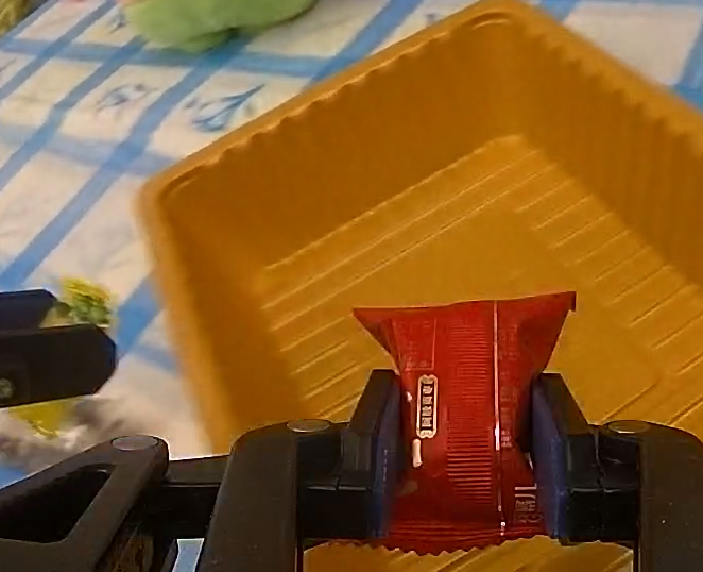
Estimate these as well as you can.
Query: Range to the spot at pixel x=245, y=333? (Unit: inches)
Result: about 13.3 inches
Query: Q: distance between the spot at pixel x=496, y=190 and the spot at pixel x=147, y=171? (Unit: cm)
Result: about 23.8 centimetres
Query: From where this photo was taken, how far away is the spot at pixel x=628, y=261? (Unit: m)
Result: about 0.324 metres
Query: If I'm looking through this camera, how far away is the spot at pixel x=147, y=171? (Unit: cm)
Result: about 50.3 centimetres
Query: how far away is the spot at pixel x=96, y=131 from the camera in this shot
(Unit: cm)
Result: about 56.2 centimetres
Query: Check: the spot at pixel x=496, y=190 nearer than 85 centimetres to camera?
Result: yes
